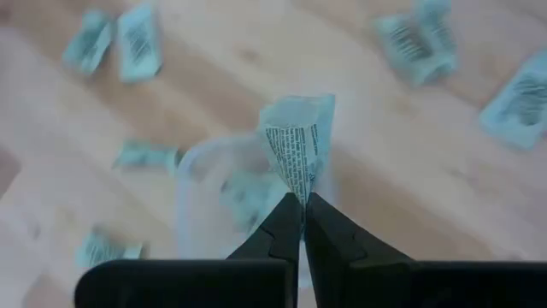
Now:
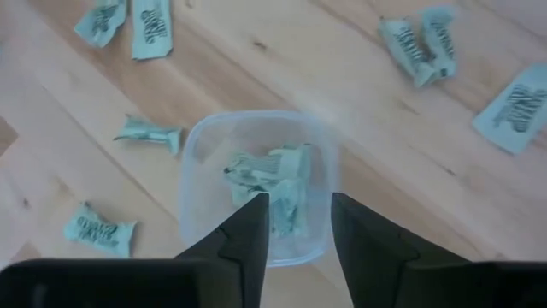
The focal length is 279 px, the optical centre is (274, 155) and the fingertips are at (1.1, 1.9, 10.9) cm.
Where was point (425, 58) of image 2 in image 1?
[422, 54]
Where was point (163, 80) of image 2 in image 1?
[155, 100]
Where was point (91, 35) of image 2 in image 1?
[81, 62]
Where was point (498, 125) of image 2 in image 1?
[505, 119]
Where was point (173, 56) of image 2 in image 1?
[163, 75]
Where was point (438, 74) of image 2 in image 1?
[437, 70]
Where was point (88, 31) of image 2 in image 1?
[77, 58]
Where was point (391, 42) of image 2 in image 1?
[384, 41]
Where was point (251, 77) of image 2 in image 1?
[242, 89]
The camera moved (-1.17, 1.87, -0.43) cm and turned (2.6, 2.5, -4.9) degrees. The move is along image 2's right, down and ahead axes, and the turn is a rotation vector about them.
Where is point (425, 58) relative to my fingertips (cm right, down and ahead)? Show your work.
Same point in image 1: (422, 54)
Lens distortion: small
Corrected for the turn = (422, 54) rotated by (-2.6, -2.5, 4.9) degrees = (412, 82)
Disparity in y = 82 - 58 = 24 px
Pixels from centre = 82 - 155 = -73 px
Depth = (focal length · move down - pixels from centre · move ahead) / disparity = (279 · 1.87 - (-73) · (-0.43)) / 24 = (521.73 - 31.39) / 24 = 490.34 / 24 = 20.4 cm
Right of the camera = (x - centre x) · depth / focal length = (425 - 274) · 20.4 / 279 = 11.0 cm
Down from the camera = (y - centre y) · depth / focal length = (58 - 155) · 20.4 / 279 = -7.1 cm
Offset = (right, down, depth) - fingertips = (11.0, -7.1, 20.4) - (1.1, 1.9, 10.9) = (9.9, -9.0, 9.5) cm
Is that point where the fingertips would close? no
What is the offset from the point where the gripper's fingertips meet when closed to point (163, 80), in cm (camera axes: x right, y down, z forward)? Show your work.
Same point in image 1: (155, 100)
Lens distortion: small
Corrected for the turn = (155, 100) rotated by (-2.6, -2.5, 4.9) degrees = (146, 102)
Disparity in y = 102 - 80 = 22 px
Pixels from centre = 102 - 155 = -53 px
Depth = (focal length · move down - pixels from centre · move ahead) / disparity = (279 · 1.87 - (-53) · (-0.43)) / 22 = (521.73 - 22.79) / 22 = 498.94 / 22 = 22.7 cm
Right of the camera = (x - centre x) · depth / focal length = (163 - 274) · 22.7 / 279 = -9.0 cm
Down from the camera = (y - centre y) · depth / focal length = (80 - 155) · 22.7 / 279 = -6.1 cm
Offset = (right, down, depth) - fingertips = (-9.0, -6.1, 22.7) - (1.1, 1.9, 10.9) = (-10.1, -8.0, 11.8) cm
Is that point where the fingertips would close? no
